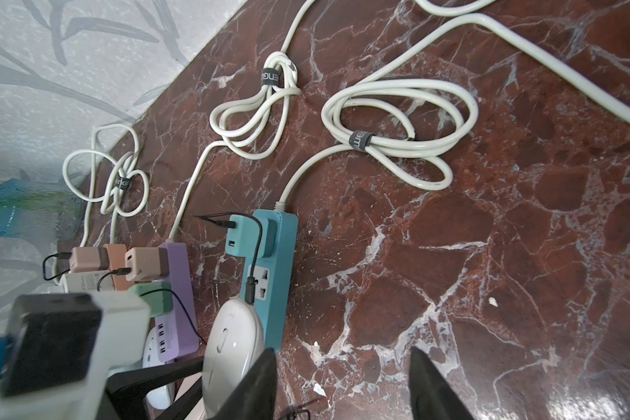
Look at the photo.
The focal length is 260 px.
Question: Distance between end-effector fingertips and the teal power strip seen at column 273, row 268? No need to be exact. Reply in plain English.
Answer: From the fingertips, the distance to the teal power strip seen at column 273, row 268 comes to 215 mm.

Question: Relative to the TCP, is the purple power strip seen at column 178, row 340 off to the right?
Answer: no

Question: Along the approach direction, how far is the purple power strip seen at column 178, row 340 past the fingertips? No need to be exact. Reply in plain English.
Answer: The along-axis distance from the fingertips to the purple power strip seen at column 178, row 340 works out to 184 mm.

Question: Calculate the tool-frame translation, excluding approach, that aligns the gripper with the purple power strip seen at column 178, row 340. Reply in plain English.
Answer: Aligning the claw with the purple power strip seen at column 178, row 340 in the gripper frame takes 227 mm left and 223 mm down.

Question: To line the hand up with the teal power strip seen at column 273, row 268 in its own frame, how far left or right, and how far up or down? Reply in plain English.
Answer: Aligning the claw with the teal power strip seen at column 273, row 268 in the gripper's frame takes 78 mm left and 98 mm down.

